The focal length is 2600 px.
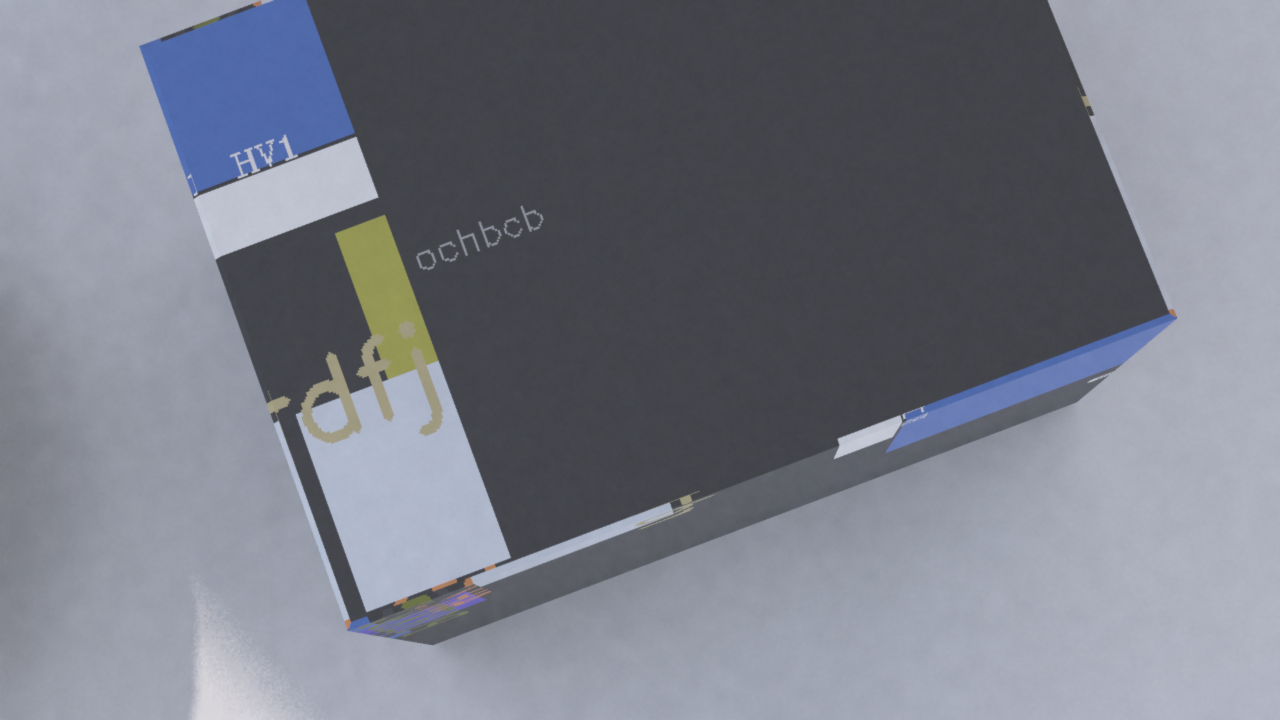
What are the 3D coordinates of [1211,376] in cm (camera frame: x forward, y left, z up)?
(40.7, -8.9, -0.3)

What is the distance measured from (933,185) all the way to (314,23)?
0.259ft

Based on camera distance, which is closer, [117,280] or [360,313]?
[360,313]

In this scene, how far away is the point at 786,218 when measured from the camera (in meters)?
0.318

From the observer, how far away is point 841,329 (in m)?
0.316

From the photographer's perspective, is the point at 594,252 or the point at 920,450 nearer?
the point at 594,252

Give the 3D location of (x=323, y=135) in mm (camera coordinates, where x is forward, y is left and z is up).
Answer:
(321, 39, 28)

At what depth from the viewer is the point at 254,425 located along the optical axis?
0.411 m

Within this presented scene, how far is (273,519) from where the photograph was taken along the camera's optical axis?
0.409 metres

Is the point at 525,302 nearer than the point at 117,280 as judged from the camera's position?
Yes

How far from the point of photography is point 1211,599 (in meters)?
0.402

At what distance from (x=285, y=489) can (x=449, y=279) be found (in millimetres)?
101

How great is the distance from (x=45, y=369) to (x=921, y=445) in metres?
0.142

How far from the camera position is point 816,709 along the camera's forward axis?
0.402m

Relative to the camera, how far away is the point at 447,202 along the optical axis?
1.048ft

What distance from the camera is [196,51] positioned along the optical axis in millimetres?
323

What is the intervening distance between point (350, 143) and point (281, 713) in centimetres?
11.9

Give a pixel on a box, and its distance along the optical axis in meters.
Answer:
(639, 266), 0.318 meters
